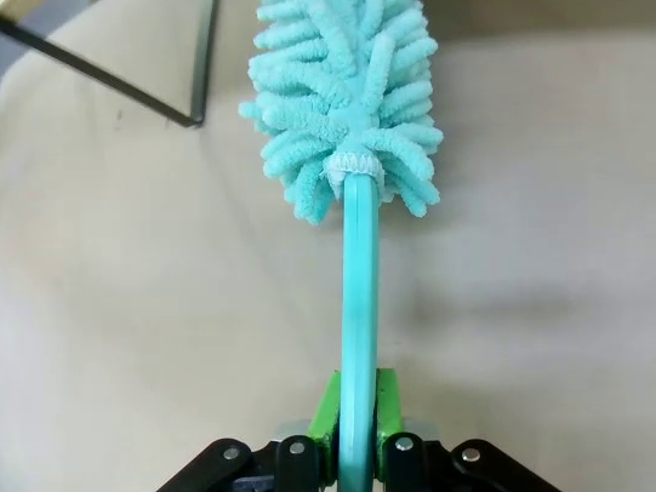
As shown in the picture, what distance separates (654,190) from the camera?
163 millimetres

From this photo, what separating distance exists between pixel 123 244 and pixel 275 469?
0.945 feet

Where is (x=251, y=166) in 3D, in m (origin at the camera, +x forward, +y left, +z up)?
(0.273, 0.048, 0.050)

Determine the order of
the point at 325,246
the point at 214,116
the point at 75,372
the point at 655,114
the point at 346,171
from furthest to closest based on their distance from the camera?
the point at 75,372 > the point at 214,116 > the point at 325,246 > the point at 655,114 > the point at 346,171

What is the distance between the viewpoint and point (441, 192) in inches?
8.42

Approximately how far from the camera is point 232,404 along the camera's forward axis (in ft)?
0.850

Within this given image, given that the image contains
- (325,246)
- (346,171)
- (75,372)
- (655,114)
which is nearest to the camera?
(346,171)

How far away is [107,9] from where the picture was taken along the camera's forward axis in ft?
1.329

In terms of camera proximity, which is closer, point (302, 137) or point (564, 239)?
point (302, 137)

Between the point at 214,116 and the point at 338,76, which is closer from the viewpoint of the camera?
the point at 338,76

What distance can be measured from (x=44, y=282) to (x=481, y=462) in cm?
44.5

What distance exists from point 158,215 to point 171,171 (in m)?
0.034

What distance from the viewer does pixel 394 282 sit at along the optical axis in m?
0.220

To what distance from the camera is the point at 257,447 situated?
0.807 feet

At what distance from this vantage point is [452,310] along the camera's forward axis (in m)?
0.204

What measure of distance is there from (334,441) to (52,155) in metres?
0.455

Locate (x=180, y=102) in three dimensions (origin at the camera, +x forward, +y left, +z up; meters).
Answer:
(0.318, 0.113, 0.112)

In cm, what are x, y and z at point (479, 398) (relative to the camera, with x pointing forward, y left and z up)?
(19.1, -7.2, -7.1)

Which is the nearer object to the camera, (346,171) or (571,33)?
(346,171)

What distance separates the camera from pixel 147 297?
307mm

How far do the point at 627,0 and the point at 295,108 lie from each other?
0.199 metres

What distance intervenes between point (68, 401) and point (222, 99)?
0.308 m

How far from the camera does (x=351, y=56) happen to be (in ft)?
0.449
